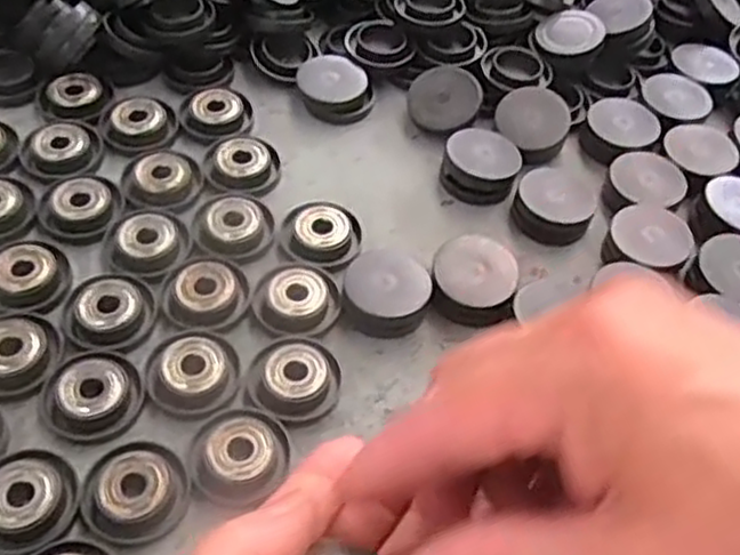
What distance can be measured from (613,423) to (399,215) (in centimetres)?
19.9

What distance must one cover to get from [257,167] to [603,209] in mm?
150

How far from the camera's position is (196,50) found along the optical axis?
0.373 metres

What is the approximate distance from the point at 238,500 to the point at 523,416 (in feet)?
0.416

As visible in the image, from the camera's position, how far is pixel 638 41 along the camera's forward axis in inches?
16.12

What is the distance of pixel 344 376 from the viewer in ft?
0.959

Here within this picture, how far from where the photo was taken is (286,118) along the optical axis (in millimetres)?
374

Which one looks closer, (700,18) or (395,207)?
(395,207)

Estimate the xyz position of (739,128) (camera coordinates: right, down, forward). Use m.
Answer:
(0.170, -0.069, 0.376)

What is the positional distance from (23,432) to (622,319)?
0.203 m

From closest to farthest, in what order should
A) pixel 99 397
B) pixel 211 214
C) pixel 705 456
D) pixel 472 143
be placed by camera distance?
1. pixel 705 456
2. pixel 99 397
3. pixel 211 214
4. pixel 472 143

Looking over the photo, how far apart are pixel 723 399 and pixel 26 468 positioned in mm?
203

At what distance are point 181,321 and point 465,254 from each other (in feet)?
0.363

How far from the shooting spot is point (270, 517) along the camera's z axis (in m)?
0.192

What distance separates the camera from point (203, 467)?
26.1 cm

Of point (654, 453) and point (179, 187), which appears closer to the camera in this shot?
point (654, 453)

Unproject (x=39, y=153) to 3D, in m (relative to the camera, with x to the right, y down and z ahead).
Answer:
(-0.137, -0.051, 0.336)

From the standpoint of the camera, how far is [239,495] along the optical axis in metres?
0.259

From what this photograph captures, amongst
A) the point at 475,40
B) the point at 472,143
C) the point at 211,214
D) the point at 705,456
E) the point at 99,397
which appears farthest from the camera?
the point at 475,40

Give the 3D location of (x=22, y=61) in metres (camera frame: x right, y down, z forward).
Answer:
(-0.159, -0.099, 0.370)

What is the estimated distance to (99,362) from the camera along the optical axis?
0.911ft

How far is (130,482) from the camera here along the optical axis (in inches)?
9.99

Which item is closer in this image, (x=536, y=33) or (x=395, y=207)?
(x=395, y=207)
